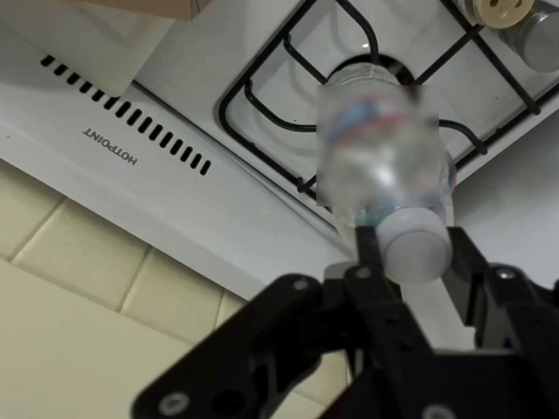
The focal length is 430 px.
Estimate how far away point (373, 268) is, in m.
0.130
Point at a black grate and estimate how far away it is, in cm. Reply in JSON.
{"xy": [488, 141], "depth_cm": 45.1}
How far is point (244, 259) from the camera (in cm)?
41.6
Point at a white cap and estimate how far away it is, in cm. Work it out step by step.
Pixel: (410, 231)
Endpoints: (406, 208), (423, 282)
Apparent size = sqrt((423 - 406)^2 + (282 - 208)^2) = 76 px
True size ≈ 2.8 cm
Depth = focal length * true size / apparent size = 430 * 2.8 / 76 = 15.8 cm
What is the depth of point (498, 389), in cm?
8.5
